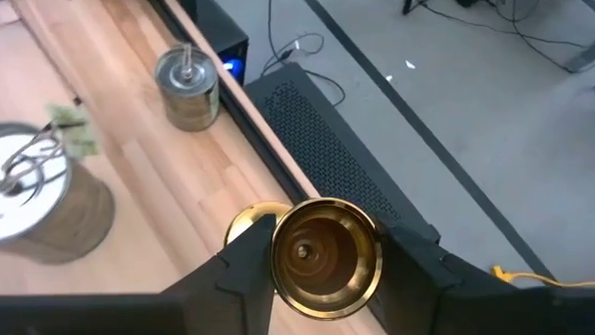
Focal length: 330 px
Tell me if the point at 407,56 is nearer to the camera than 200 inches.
yes
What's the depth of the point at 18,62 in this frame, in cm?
Along the camera's viewing axis, the point at 18,62 is 31 centimeters out.
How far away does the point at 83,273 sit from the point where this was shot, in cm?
Looking through the camera, the point at 83,273 is about 25 centimeters away.
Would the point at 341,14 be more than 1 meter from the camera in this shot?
yes
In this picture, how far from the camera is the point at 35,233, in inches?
The range from the camera to the point at 35,233 is 7 inches.
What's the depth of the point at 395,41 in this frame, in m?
The estimated depth of the point at 395,41 from the camera is 1.82 meters.
